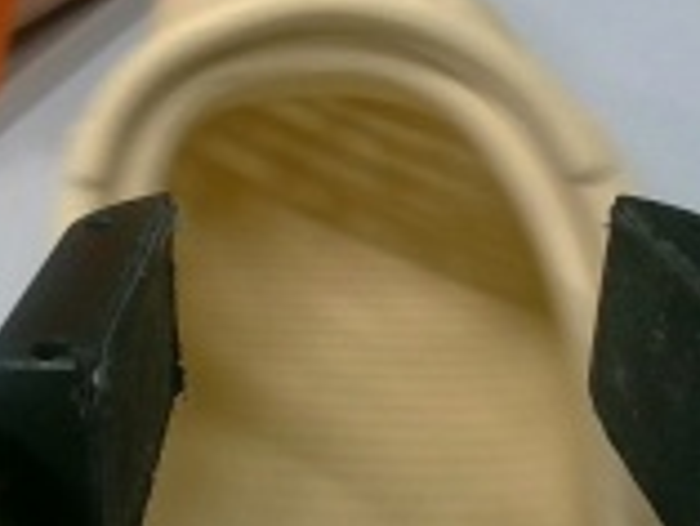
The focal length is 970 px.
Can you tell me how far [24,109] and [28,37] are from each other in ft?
0.113

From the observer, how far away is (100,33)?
1.001 ft

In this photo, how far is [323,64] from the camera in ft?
0.538

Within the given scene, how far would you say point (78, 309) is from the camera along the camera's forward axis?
0.078 m

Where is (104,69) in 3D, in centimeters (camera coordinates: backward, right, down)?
(-30.1, -7.8, -6.2)

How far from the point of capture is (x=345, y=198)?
187mm

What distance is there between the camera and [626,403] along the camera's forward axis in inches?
3.88

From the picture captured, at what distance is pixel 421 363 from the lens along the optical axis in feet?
0.607

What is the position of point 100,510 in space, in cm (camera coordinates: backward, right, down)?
(-7.3, -1.9, 1.9)

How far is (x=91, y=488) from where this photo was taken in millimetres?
73

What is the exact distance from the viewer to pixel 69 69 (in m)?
0.299

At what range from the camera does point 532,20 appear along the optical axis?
0.314 m

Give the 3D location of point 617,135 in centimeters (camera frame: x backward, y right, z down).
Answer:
(-27.5, 7.4, -3.6)
